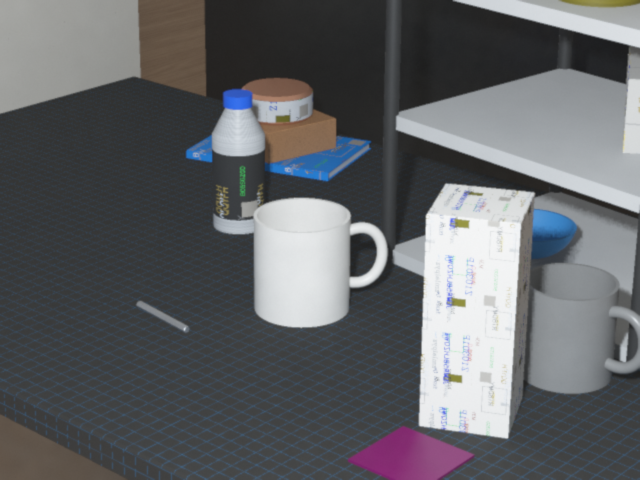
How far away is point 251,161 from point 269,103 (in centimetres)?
21.5

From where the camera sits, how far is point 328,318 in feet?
4.786

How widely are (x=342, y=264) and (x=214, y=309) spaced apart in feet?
0.434

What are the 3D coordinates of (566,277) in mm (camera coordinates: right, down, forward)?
(215, 33, 1380)

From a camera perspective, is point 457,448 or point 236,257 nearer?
point 457,448

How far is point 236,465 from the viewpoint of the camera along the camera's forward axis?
122.2 cm

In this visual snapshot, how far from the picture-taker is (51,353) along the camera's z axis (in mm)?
1400

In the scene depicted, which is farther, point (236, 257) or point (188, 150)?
point (188, 150)

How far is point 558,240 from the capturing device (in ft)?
5.060

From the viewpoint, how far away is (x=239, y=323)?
146.0cm

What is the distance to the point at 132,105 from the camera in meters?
2.080

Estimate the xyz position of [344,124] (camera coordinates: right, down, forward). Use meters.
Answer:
(0.034, -0.159, 2.187)

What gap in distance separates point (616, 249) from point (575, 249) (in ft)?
0.136

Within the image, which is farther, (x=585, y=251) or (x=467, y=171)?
(x=467, y=171)

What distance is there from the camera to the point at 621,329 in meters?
1.422

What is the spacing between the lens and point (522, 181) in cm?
201.0

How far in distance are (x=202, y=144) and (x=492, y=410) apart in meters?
0.747

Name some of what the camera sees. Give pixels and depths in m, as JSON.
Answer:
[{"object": "bottle", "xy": [237, 165], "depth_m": 1.636}]
